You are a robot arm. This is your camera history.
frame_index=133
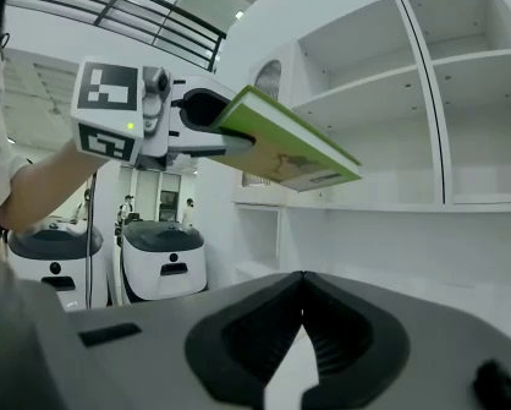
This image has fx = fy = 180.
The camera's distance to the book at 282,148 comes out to 23.6 centimetres.
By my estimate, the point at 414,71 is 24.5 centimetres from the camera.
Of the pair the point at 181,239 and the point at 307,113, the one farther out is the point at 181,239.
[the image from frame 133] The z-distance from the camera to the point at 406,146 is 44.2 centimetres.
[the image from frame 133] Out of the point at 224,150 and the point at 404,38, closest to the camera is the point at 224,150.
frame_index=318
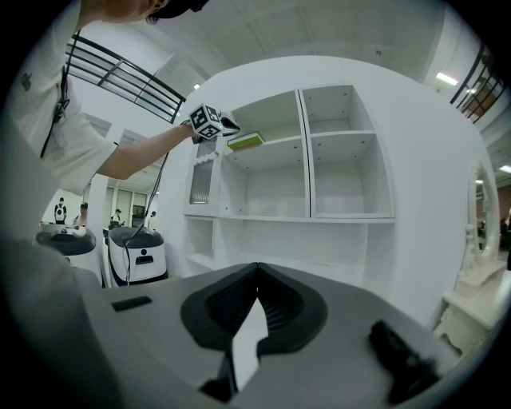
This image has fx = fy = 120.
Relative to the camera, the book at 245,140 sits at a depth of 49.2 centimetres.
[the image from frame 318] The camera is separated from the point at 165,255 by 123.1 centimetres.
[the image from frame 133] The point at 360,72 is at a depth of 55.1 centimetres.
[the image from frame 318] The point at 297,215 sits 62.8 centimetres from the camera.
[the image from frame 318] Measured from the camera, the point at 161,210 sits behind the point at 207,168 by 79.0 centimetres.
